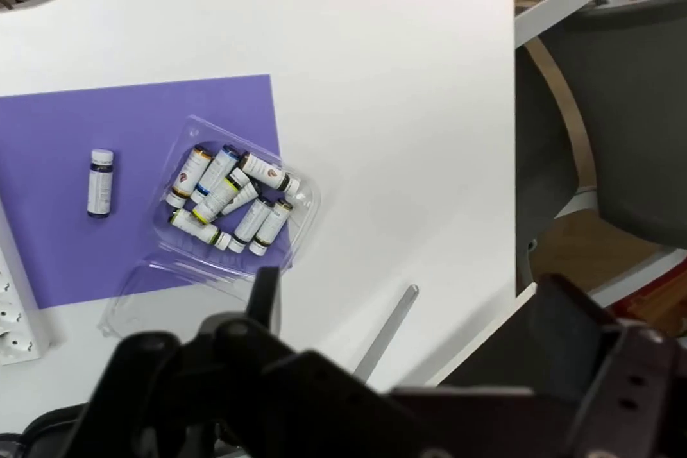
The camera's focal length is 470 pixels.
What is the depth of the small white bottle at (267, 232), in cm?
61.6
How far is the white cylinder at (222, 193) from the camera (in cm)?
56.5
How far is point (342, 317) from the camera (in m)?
0.712
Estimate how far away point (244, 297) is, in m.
0.654
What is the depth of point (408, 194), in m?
0.667
